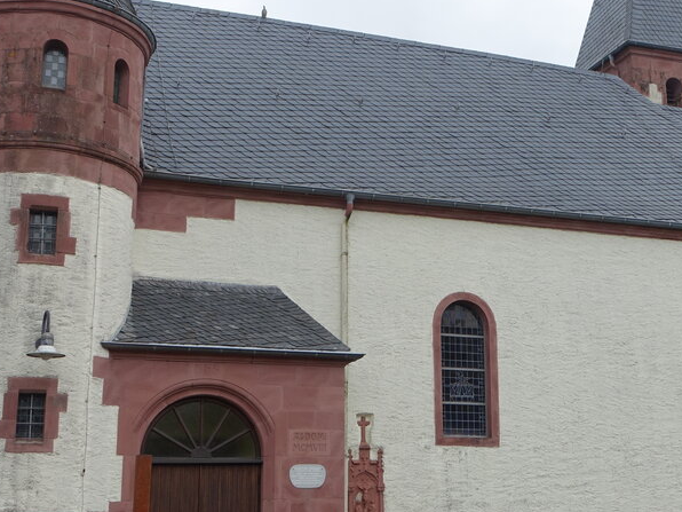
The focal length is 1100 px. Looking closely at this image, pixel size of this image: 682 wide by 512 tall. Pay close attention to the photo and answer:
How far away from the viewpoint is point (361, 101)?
20.5 m

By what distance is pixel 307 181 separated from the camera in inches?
679

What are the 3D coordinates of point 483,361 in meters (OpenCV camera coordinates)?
(2.28, 1.68, 17.50)

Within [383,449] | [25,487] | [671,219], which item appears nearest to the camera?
[25,487]

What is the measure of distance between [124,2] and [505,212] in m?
6.81

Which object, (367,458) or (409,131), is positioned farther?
(409,131)

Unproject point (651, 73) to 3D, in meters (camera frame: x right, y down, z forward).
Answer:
(8.02, -4.70, 28.05)

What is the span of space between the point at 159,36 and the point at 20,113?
18.7ft

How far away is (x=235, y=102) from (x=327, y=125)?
163 cm

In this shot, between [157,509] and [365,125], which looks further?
[365,125]

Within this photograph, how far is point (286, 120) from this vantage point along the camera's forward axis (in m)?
18.9

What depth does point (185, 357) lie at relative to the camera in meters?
14.8

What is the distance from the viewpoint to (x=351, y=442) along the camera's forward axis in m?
16.1

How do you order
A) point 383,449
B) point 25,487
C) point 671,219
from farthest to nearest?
point 671,219, point 383,449, point 25,487

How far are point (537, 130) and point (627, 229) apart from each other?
132 inches

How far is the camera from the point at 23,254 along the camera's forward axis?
14605 millimetres

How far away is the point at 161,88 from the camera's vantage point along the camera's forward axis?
18.7 m

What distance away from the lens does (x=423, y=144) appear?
1956 centimetres

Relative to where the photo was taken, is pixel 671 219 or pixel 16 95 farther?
pixel 671 219

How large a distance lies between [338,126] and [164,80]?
9.99ft

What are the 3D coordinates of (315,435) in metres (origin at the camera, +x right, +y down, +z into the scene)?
(-0.34, 2.46, 15.17)

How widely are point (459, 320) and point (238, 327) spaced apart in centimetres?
401

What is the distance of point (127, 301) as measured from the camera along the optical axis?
1534cm
